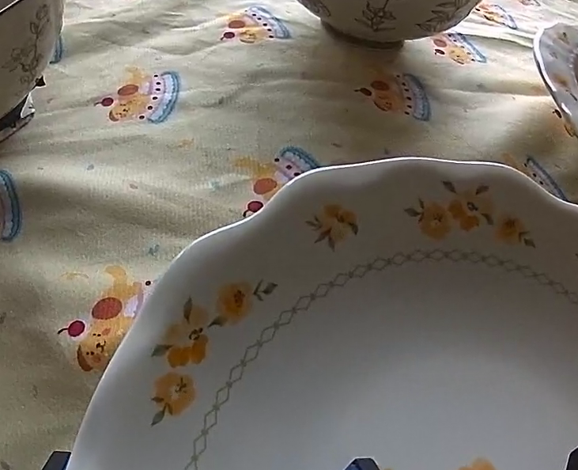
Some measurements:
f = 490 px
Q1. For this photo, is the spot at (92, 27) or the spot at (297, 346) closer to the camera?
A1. the spot at (297, 346)

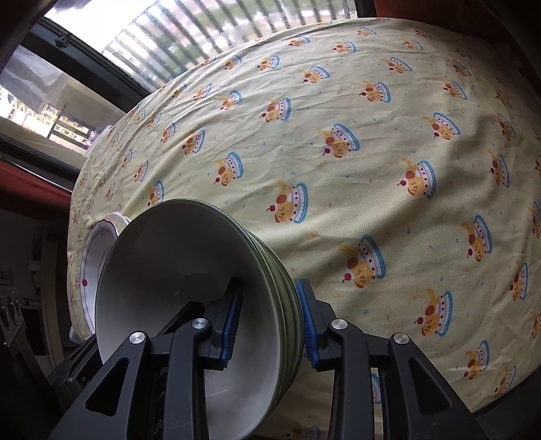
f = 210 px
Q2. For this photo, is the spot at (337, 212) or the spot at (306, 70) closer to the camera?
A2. the spot at (337, 212)

